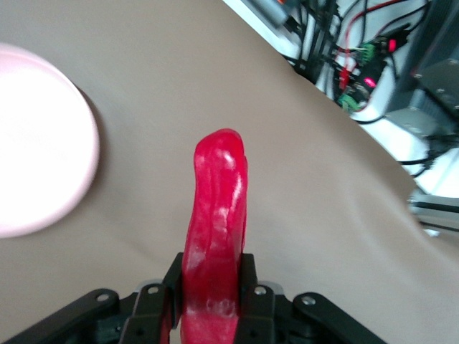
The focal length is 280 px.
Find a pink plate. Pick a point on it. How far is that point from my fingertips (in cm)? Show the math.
Where the fingertips would meet: at (214, 280), depth ≈ 16.4 cm
Pink plate: at (48, 129), depth ≈ 31.4 cm
Ahead = object depth - fingertip depth = 31.4 - 16.4 = 15.0 cm
Right of the fingertips ≈ -19.8 cm
Down from the fingertips ≈ -11.4 cm
Total distance = √(ahead² + right² + down²) = √(15.0² + (-19.8)² + (-11.4)²) = 27.3 cm
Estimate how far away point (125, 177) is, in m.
0.337
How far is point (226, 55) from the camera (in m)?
0.362
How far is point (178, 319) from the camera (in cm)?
13.1
